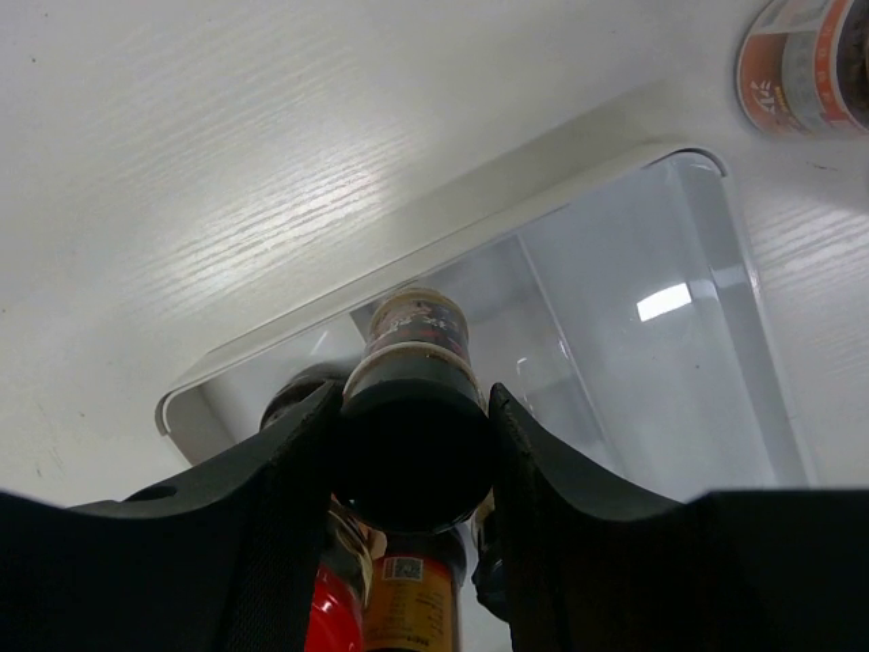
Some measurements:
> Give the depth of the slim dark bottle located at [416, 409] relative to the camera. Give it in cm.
11.9 cm.
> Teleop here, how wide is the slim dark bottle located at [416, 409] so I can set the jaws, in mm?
32 mm.
